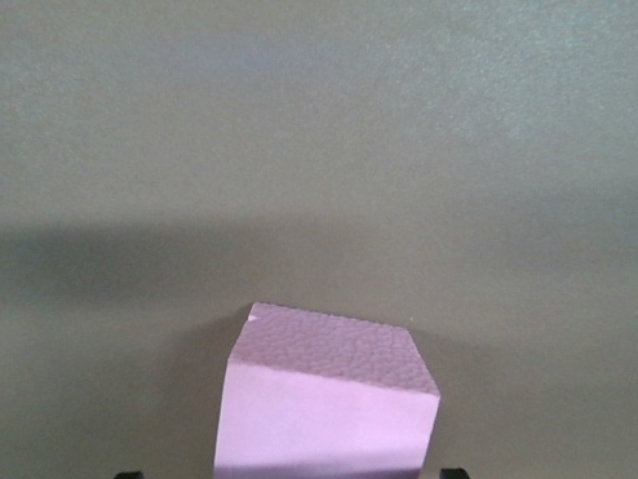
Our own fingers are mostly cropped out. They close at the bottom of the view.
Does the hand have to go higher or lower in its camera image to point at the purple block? up
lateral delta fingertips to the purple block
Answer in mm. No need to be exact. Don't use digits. right: eleven millimetres
